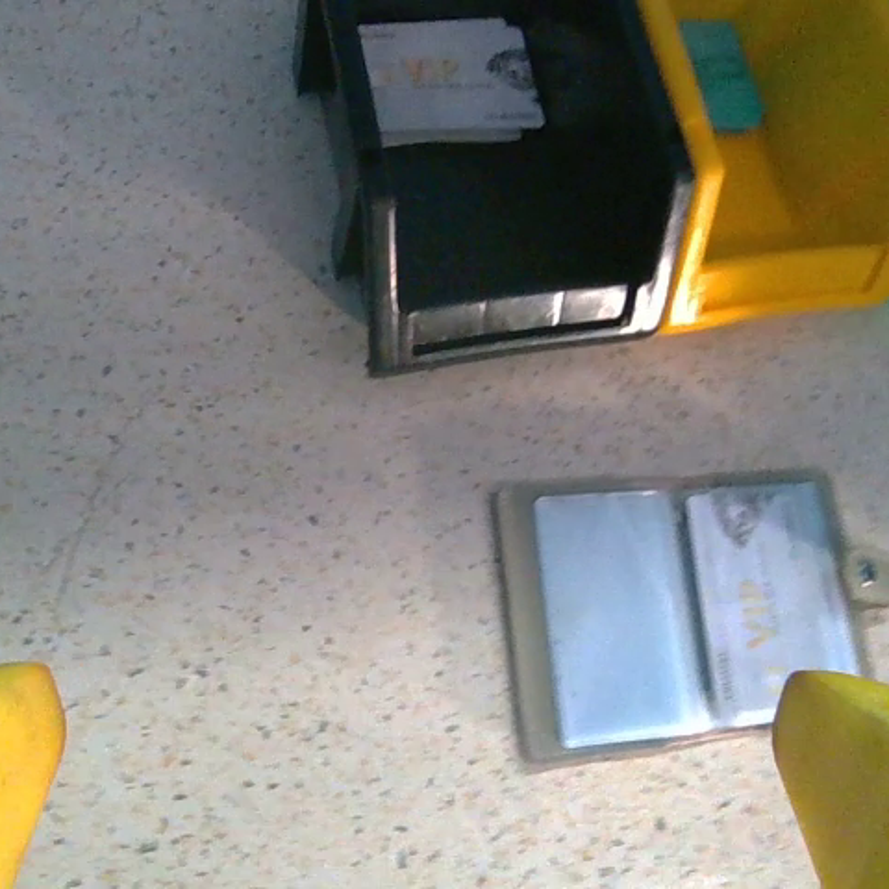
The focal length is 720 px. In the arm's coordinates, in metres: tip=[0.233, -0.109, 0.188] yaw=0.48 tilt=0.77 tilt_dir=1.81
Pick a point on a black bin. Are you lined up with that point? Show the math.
Black bin: at (536, 241)
Going straight down, the gripper lands at: (307, 667)
Error right in the image ≈ 0.094 m
Error up in the image ≈ 0.180 m
Image right, in the arm's axes = (cos(yaw), sin(yaw)) = (cos(0.48), sin(0.48)) = (0.887, 0.462)
Image up, in the arm's axes = (-sin(yaw), cos(yaw)) = (-0.462, 0.887)
Move = error right · image right + error up · image up = 0.094 · (0.887, 0.462) + 0.180 · (-0.462, 0.887) = (0.000, 0.203) m
Goal = tip + move = (0.233, -0.109) + (0.000, 0.203) = (0.233, 0.094) m
Length of the move = √(0.000² + 0.203²) = 0.203 m
Lined up (within 0.02 m)? 0.203 ≥ 0.02, so no
